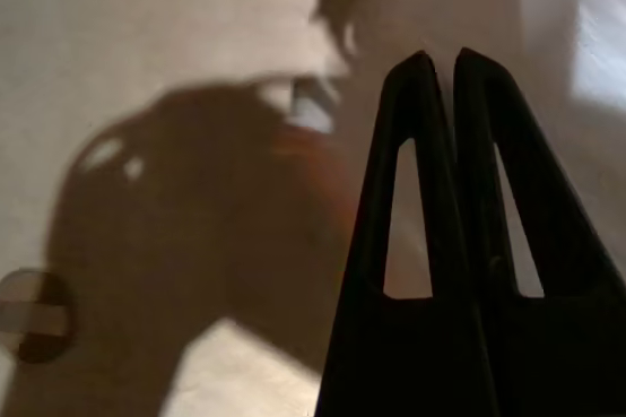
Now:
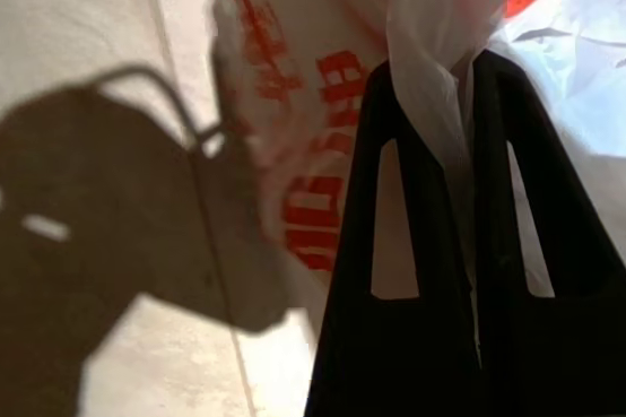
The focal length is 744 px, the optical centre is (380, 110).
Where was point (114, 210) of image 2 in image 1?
[307, 244]
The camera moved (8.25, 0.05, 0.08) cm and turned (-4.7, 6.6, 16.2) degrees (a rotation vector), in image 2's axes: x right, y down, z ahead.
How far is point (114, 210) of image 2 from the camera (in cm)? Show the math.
In image 1: (307, 244)
Lens distortion: small
Without the rotation = (307, 244) rotated by (4.7, -6.6, -16.2) degrees = (254, 211)
Disparity in x = 254 − 114 = 140 px
Pixels from centre = 254 − 380 = -126 px
Depth = (focal length × move right − pixels from centre × move ahead) ÷ disparity = (744 × 8.25 − (-126) × 0.08) ÷ 140 = (6138 − (-10.08)) ÷ 140 = 6148.08 ÷ 140 = 43.9 cm
